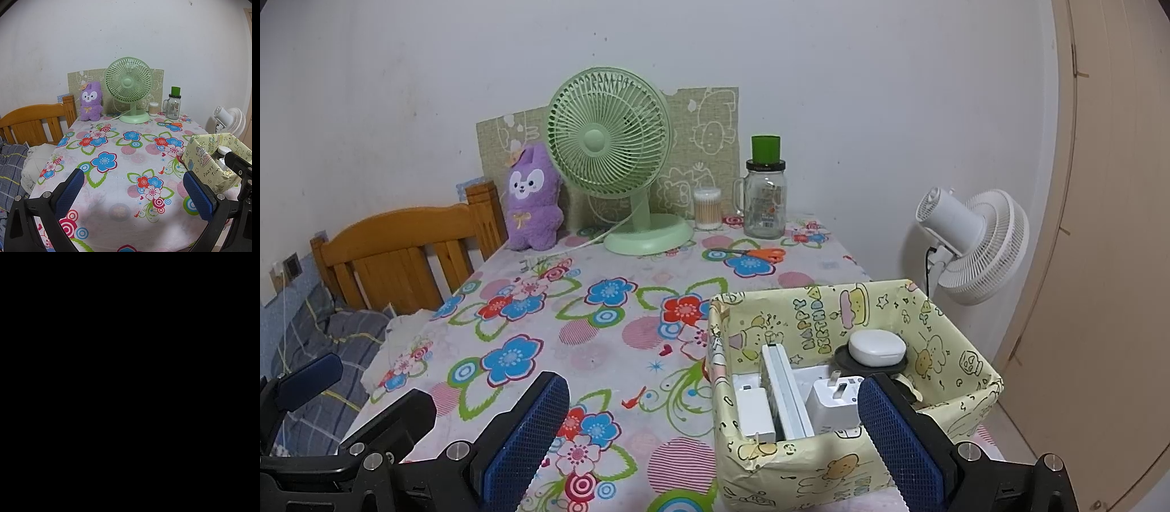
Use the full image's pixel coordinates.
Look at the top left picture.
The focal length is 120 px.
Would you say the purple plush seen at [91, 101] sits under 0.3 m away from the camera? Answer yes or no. no
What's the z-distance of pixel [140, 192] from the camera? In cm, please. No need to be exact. Its depth is about 25 cm.
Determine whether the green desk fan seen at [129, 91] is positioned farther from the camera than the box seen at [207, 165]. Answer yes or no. yes
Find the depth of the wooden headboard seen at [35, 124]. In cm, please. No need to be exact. Approximately 70 cm.
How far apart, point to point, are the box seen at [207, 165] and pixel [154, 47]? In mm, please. About 685 mm, straight-line.
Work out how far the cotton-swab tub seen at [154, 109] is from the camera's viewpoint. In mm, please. 687 mm or so.
